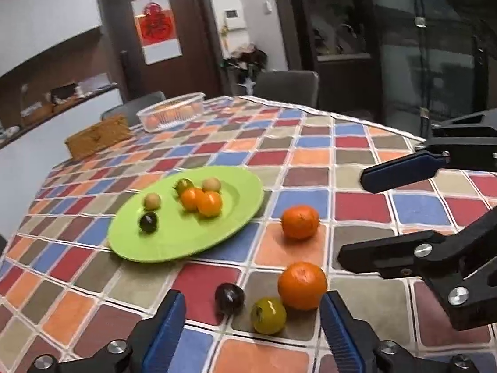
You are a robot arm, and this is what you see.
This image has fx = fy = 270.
**Question:** Teleop here, how wide is the dark fruit at pixel (229, 299) so I can set the jaws?
**Answer:** 24 millimeters

**Question:** Which of these is closer to the viewer: the dark fruit at pixel (229, 299) or the green plate at pixel (183, 233)?
A. the dark fruit
B. the green plate
**Answer:** A. the dark fruit

**Question:** Which is the closer of the two, the yellow-green tomato at pixel (268, 314) or the white basket at pixel (176, 111)?
A. the yellow-green tomato
B. the white basket
**Answer:** A. the yellow-green tomato

**Question:** Jaw opening for the yellow-green tomato at pixel (268, 314)?
A. 16 millimeters
B. 27 millimeters
**Answer:** B. 27 millimeters

**Question:** Determine the distance from the green plate at pixel (183, 233) to the yellow-green tomato at pixel (268, 314).
A. 81 millimeters
B. 175 millimeters
C. 37 millimeters
D. 17 millimeters
**Answer:** B. 175 millimeters

